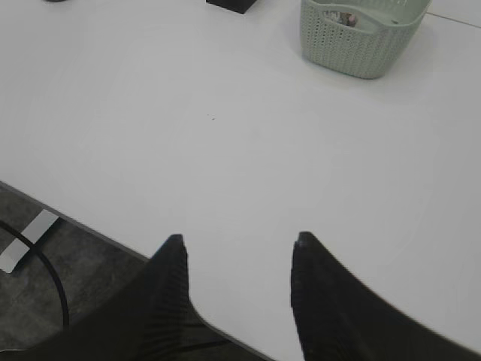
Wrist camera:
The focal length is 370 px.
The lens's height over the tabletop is 0.332 m.
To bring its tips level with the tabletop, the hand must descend 0.220 m.
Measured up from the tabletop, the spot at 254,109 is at 0.000 m.
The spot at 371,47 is 0.057 m above the tabletop.
